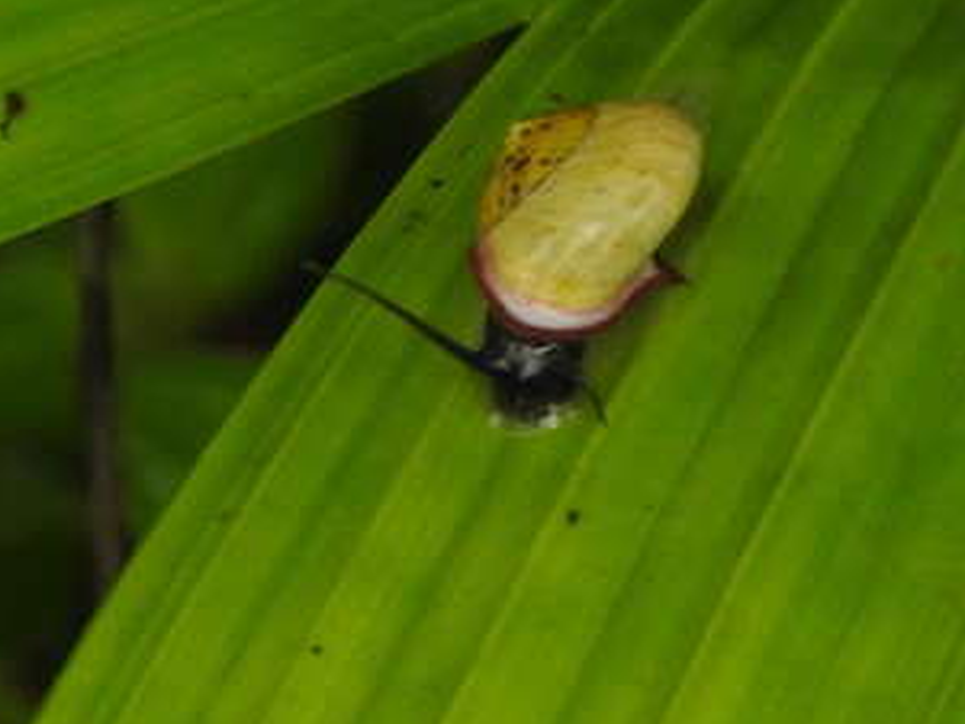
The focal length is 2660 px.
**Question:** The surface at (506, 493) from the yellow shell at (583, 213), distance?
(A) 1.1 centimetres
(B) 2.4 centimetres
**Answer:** (B)

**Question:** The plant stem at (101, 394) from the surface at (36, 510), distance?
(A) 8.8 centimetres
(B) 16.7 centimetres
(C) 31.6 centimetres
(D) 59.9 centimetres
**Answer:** (A)

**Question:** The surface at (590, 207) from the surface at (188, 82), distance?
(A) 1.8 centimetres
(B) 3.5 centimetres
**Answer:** (B)

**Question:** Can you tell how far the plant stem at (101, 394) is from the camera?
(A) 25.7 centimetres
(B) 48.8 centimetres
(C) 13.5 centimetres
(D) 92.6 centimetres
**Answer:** (A)

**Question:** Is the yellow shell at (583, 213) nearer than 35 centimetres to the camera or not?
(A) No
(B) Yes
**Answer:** (B)

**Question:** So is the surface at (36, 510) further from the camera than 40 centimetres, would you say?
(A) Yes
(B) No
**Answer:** (B)

